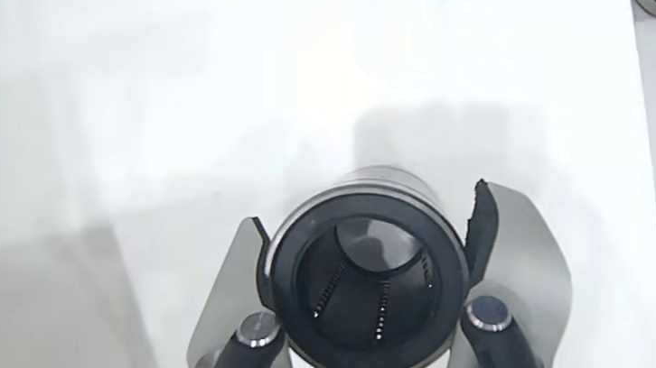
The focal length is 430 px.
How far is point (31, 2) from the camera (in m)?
0.170
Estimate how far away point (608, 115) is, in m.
0.154
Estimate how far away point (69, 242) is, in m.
0.190
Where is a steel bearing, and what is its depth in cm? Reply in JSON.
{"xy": [367, 302], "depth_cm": 12.8}
